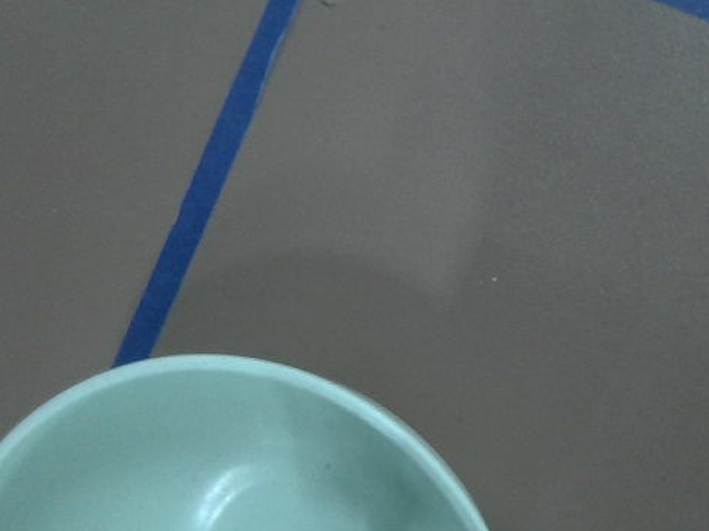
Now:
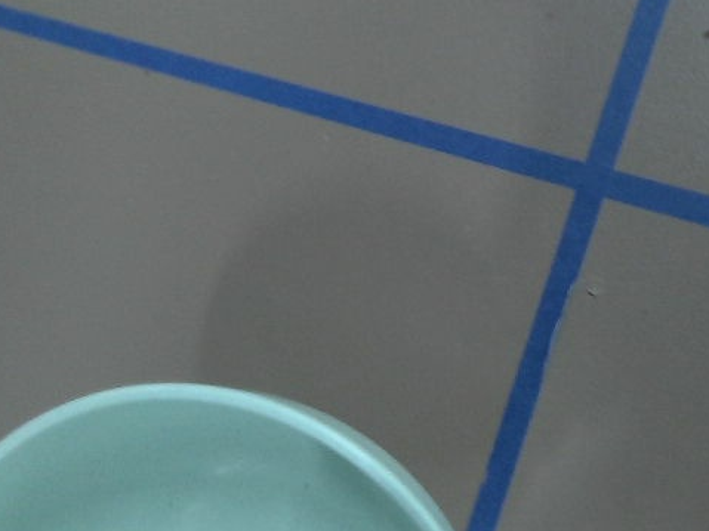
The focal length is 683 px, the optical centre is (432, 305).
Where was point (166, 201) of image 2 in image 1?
out of view
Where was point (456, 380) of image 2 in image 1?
[157, 99]
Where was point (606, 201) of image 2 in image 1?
out of view
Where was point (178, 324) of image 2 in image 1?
out of view
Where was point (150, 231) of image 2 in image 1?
out of view
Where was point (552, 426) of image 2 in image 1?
[262, 161]
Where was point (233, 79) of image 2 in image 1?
out of view
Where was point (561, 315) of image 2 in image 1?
[287, 27]
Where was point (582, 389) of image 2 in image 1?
[300, 118]
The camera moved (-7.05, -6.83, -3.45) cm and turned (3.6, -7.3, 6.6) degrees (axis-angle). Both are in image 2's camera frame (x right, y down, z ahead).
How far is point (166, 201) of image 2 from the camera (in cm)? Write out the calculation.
Same point in image 1: out of view, so can't triangulate
Depth by eye: about 28.8 cm
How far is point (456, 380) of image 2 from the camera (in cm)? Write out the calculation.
Same point in image 1: (157, 99)
Lens distortion: small
With the camera's turn undone = (157, 99) rotated by (-3.6, 7.3, -6.6) degrees = (239, 179)
Parallax in x = 239 - 456 = -217 px
Pixels from centre = 239 - 432 = -193 px
Depth = (focal length * move right - pixels from centre * move ahead) / parallax = (683 * (-7.05) - (-193) * (-3.45)) / (-217) = (-4815.15 - 665.85) / (-217) = -5481 / (-217) = 25.3 cm
